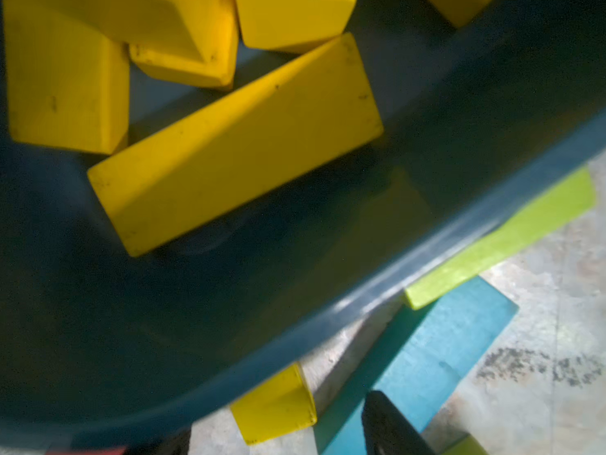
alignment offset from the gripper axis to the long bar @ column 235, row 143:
left: 1 cm, up: 7 cm
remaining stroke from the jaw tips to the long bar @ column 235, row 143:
3 cm
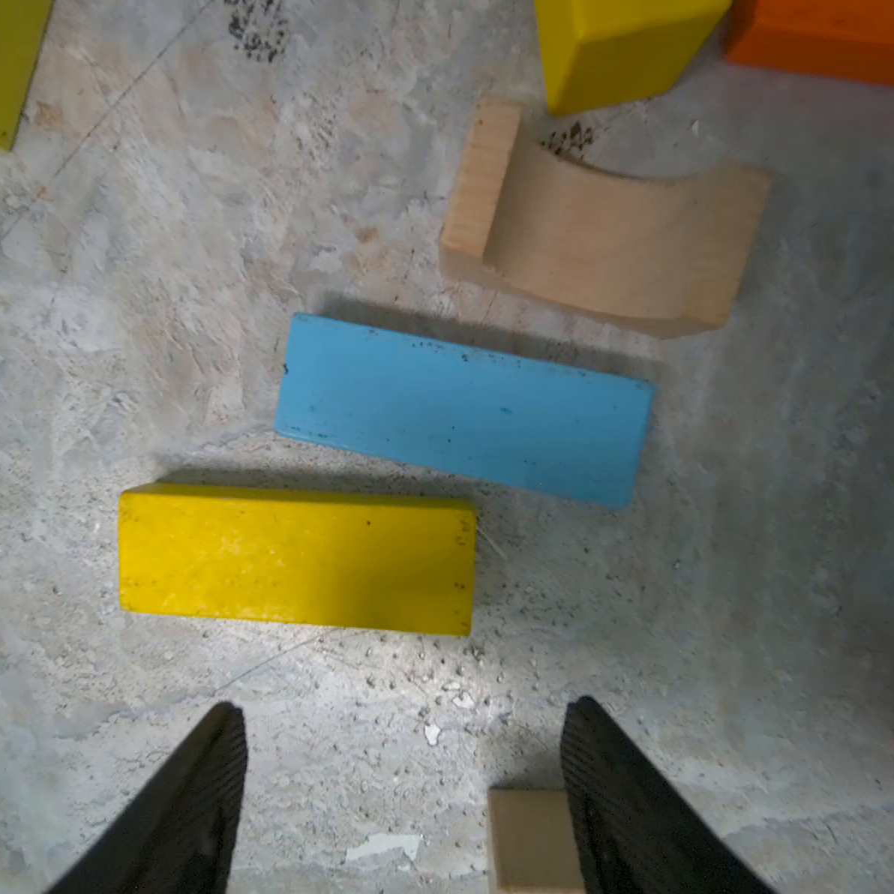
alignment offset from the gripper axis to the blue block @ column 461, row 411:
right: 2 cm, up: 4 cm
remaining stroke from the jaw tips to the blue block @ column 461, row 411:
5 cm
